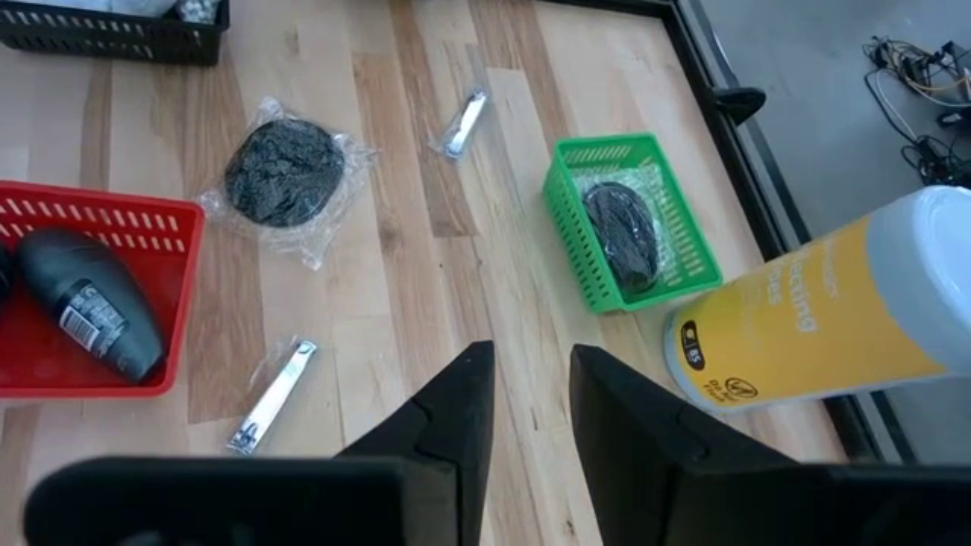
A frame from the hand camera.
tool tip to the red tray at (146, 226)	0.29 m
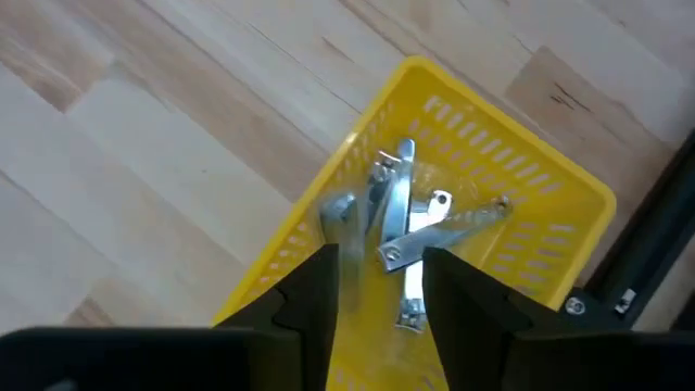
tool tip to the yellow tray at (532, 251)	0.11 m
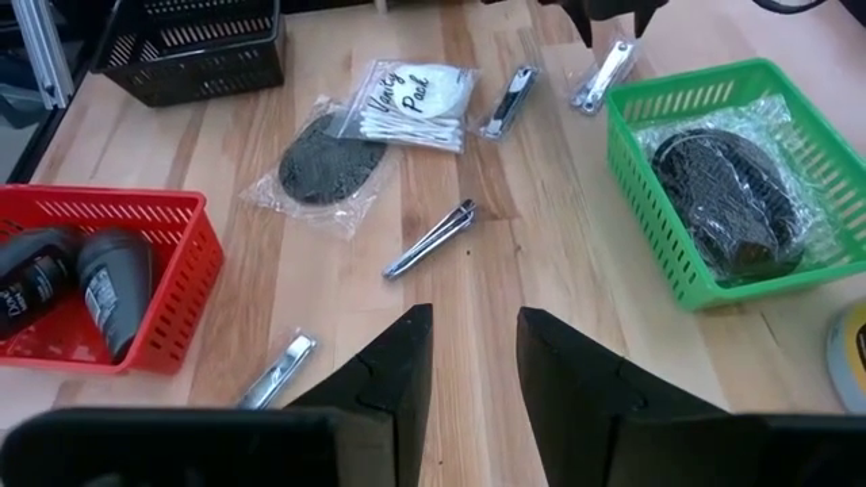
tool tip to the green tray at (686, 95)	0.27 m
